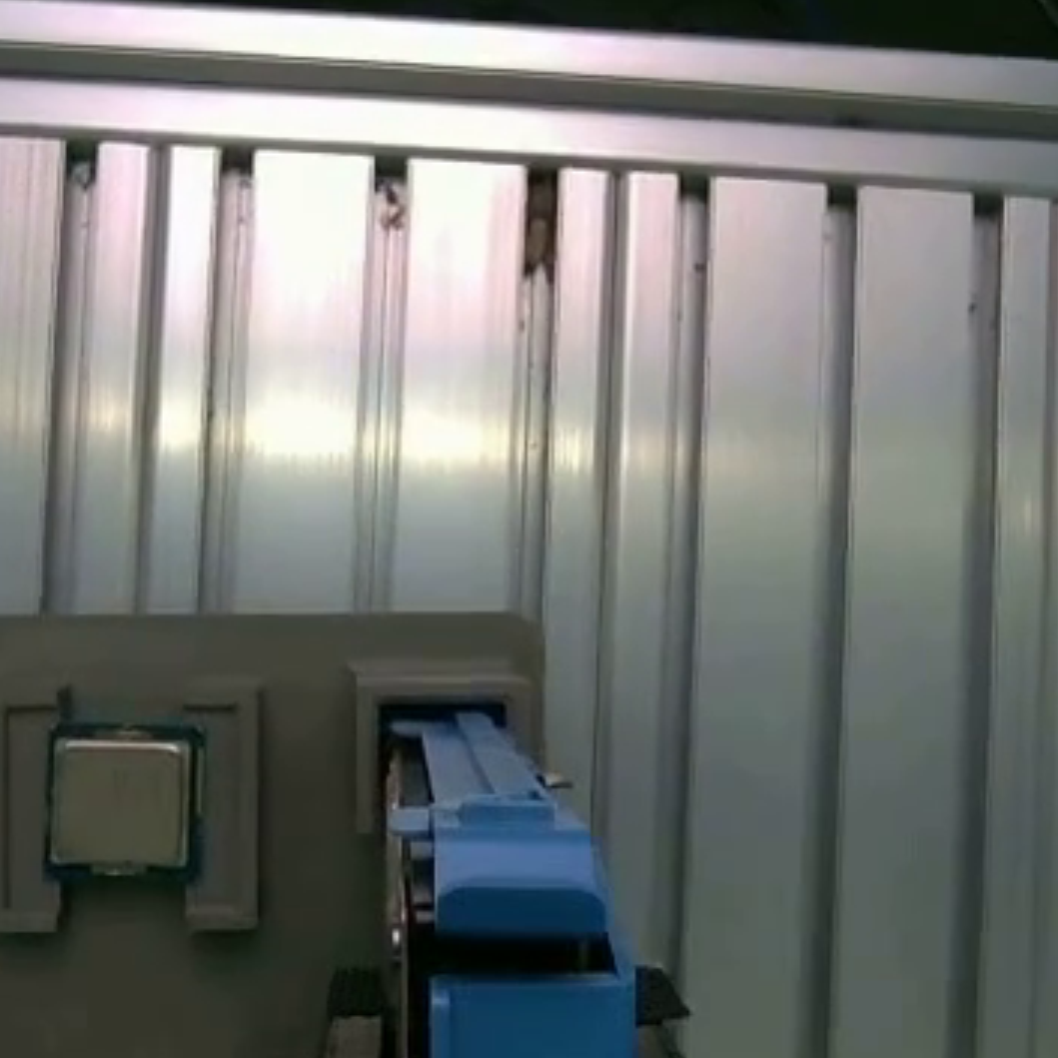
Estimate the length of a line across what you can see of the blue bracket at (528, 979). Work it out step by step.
Real span ~ 2.1 cm
Edges: (431, 989), (630, 969)
Apparent span = sqrt((630 - 431)**2 + (989 - 969)**2) = 200 px
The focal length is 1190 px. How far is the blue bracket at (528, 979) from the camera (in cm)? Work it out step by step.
Distance = focal length * real span / apparent span = 1190 * 2.1 / 200 = 12.5 cm
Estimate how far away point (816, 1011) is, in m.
0.309
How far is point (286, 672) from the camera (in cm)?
29.5
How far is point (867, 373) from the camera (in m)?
0.315
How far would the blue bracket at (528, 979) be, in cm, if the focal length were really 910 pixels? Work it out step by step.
Distance = focal length * real span / apparent span = 910 * 2.1 / 200 = 9.6 cm
